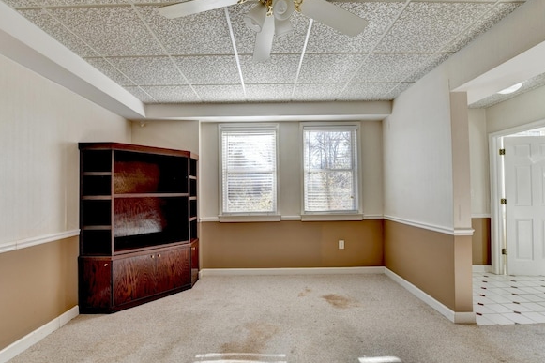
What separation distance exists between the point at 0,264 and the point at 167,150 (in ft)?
6.36

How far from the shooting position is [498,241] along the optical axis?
4.25 m

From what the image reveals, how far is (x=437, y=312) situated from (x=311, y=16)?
118 inches

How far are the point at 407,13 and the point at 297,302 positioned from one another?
289 centimetres

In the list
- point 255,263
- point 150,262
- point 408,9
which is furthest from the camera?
point 255,263

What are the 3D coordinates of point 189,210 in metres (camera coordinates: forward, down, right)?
(3.80, 0.39, -1.11)

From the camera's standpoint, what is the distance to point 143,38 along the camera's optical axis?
2.34 metres

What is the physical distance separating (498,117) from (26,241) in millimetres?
5822

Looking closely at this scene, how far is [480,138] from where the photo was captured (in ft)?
14.6

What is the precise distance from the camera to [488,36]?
2.34 metres

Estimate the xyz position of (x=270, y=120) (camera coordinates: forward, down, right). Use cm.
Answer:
(432, -91, -3)

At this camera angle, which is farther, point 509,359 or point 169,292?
point 169,292

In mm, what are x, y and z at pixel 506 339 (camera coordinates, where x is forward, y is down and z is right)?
(2422, 1333, 1971)

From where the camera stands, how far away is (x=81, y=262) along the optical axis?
2.95 meters

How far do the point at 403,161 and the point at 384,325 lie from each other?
2.03m

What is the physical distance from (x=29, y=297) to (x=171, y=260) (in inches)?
54.8

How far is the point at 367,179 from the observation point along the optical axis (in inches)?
176

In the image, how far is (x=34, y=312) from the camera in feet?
7.79

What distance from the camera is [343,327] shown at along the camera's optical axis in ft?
8.56

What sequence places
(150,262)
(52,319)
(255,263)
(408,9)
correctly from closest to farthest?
(408,9), (52,319), (150,262), (255,263)

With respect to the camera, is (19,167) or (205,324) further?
(205,324)

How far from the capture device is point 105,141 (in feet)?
11.6

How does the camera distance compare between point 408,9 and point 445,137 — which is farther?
point 445,137
